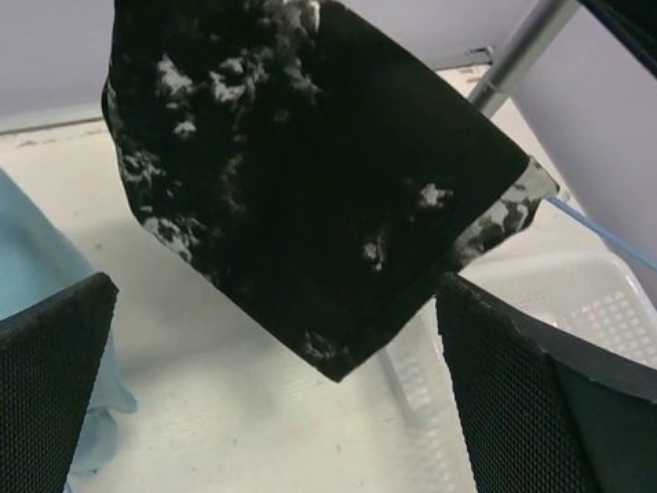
Check which of the surface at [635, 282] and the surface at [19, 33] is farther from the camera.
The surface at [635, 282].
Determine the distance from the surface at [624, 287] to the surface at [19, 33].
About 69.4 cm.
I'm trying to tell which is farther from the camera, the surface at [324, 30] or the surface at [624, 287].
The surface at [624, 287].
How far apart are the surface at [576, 294] and the surface at [635, 282] in real space, point to point?
About 6.1 cm.
Could you estimate how far the surface at [212, 168] is from the camera?
About 32.0 cm.
